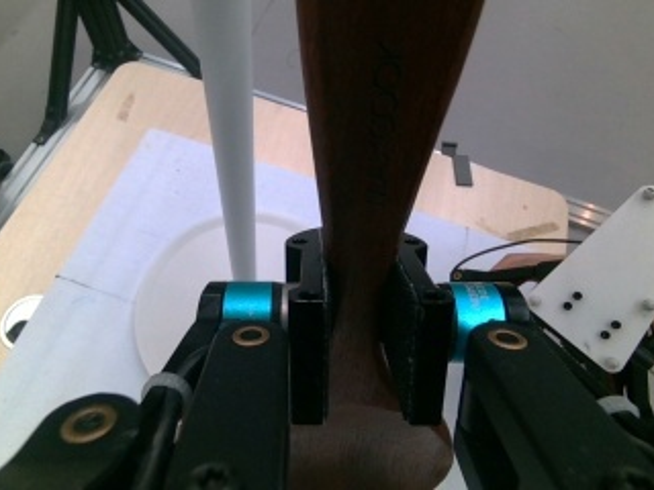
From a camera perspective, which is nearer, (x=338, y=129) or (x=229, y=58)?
(x=338, y=129)

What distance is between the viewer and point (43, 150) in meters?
1.143

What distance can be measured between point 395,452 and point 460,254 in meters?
0.409

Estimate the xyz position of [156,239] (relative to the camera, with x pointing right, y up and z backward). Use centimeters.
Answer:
(-17.5, 0.5, -44.6)

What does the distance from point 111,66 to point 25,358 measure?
1138mm

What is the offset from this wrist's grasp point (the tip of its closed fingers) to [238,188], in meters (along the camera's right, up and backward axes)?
(-0.050, 0.036, -0.108)

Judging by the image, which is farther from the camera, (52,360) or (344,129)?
(52,360)

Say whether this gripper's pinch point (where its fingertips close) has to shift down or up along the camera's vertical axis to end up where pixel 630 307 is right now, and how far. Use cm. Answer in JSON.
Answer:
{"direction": "down", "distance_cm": 2.4}

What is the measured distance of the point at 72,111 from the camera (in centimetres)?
120.2

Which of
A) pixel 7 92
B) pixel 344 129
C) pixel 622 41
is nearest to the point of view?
pixel 344 129

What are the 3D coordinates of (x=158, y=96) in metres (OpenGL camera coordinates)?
(-0.212, 0.186, -0.546)

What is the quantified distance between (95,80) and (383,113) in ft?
4.750

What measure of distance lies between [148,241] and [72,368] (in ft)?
0.446

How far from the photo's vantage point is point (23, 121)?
118.7cm

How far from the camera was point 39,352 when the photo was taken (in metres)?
0.385

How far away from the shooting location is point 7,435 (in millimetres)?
355

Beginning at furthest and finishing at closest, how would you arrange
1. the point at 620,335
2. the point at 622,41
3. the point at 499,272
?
the point at 622,41, the point at 499,272, the point at 620,335

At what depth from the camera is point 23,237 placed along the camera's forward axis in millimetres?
448

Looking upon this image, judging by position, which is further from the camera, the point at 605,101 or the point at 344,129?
the point at 605,101

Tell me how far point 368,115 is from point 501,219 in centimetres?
51.3

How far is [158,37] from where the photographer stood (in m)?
1.145

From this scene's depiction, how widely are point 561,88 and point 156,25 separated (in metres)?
1.310

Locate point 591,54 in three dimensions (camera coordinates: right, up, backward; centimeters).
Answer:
(95.9, 69.4, -163.9)

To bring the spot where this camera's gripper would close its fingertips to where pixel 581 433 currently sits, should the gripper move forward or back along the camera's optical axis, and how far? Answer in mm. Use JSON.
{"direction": "back", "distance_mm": 64}

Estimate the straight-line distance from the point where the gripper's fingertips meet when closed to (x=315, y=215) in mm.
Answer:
376

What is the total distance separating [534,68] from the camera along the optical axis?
1.566 meters

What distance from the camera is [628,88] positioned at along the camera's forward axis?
158.8cm
